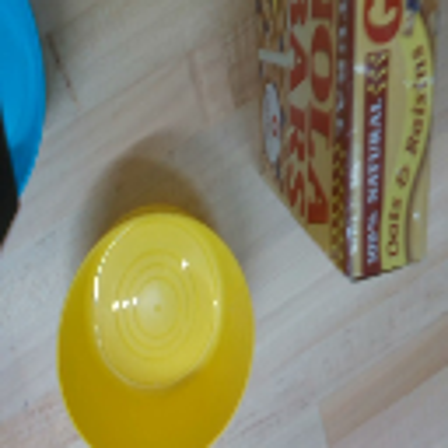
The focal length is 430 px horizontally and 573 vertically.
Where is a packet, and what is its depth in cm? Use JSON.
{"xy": [348, 85], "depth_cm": 17.0}
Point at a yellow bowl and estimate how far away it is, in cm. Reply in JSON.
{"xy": [155, 344], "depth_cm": 29.9}
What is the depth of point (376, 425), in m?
0.36
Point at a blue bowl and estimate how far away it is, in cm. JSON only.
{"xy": [22, 78], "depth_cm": 24.8}
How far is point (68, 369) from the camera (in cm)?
25.6
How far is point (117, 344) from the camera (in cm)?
29.4
